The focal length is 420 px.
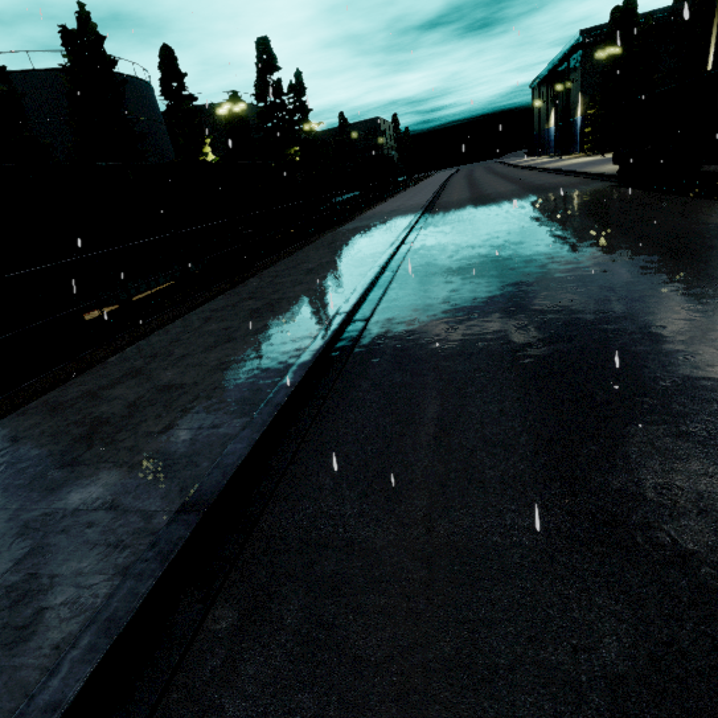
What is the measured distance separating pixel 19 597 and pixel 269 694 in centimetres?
236

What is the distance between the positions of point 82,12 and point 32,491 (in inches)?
1254

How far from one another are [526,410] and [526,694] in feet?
10.3

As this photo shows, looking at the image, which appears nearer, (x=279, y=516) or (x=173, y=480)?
(x=279, y=516)

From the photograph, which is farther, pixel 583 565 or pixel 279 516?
pixel 279 516

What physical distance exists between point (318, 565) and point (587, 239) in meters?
12.8

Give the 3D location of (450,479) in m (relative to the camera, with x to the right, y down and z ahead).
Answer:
(0.90, 1.20, 4.15)

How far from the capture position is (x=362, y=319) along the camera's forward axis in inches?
368

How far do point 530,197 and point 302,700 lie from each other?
92.8ft

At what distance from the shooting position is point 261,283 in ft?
48.2

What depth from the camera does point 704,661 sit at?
236cm

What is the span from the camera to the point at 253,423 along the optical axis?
17.5 feet

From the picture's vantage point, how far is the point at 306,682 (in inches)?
102

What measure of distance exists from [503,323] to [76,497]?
6.94m

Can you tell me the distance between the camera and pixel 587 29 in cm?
6241

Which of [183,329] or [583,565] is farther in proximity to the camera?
[183,329]

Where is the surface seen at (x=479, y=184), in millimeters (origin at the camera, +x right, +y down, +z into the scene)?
(13198, -19135, 47861)

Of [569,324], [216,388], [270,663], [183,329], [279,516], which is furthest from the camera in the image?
[183,329]

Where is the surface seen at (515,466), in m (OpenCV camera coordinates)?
(1.53, 1.06, 4.16)

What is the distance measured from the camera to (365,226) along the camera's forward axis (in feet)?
85.0

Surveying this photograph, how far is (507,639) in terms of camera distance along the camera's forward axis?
2647 millimetres

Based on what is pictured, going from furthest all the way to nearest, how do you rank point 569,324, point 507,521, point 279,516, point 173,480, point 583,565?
point 569,324, point 173,480, point 279,516, point 507,521, point 583,565

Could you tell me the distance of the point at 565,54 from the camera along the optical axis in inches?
2708
